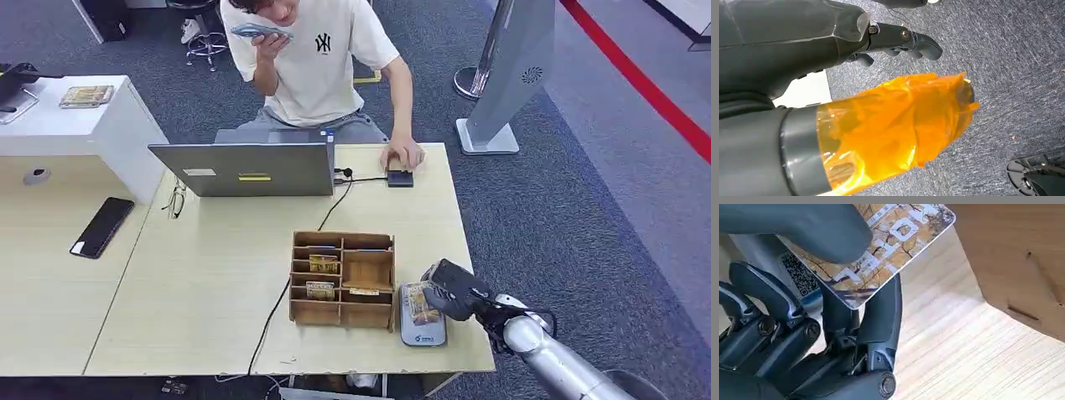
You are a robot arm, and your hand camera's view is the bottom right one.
Estimate the camera's range to the spot at pixel [1056, 388]. Use millimeters. Digits only. Answer: 287
Identify the one closer to the camera: the spot at pixel [1022, 388] or the spot at pixel [1038, 311]. Answer: spot at pixel [1038, 311]
Could you estimate how far the spot at pixel [1027, 357] is from the camera? Use millimeters. Digits only. Answer: 261
the camera and the spot at pixel [776, 299] less than 190 mm apart? Answer yes or no. Answer: yes
